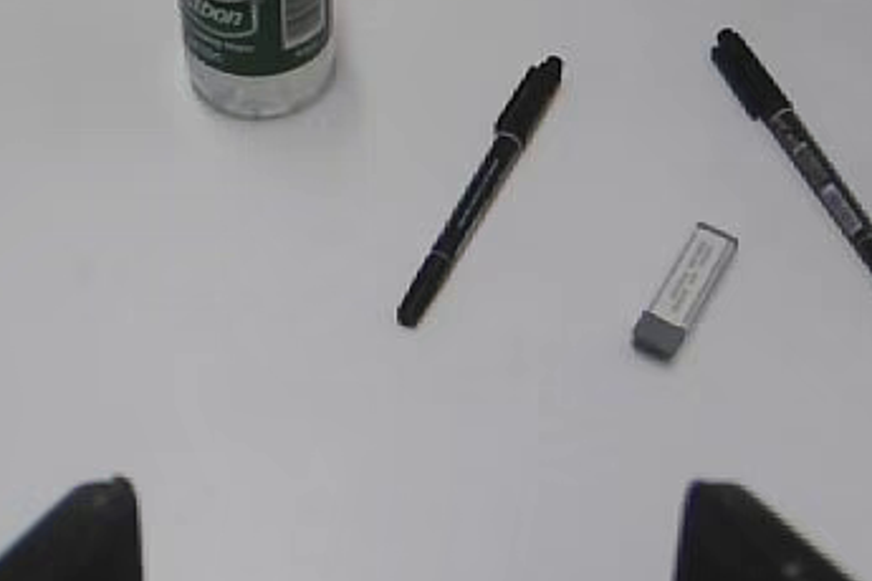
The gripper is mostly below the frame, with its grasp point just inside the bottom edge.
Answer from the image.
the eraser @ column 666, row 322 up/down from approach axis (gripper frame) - down 10.4 centimetres
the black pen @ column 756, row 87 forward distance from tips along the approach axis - 38.0 centimetres
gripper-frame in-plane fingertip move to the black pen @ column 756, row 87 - right 14.5 centimetres and down 4.8 centimetres
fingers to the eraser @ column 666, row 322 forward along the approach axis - 27.9 centimetres
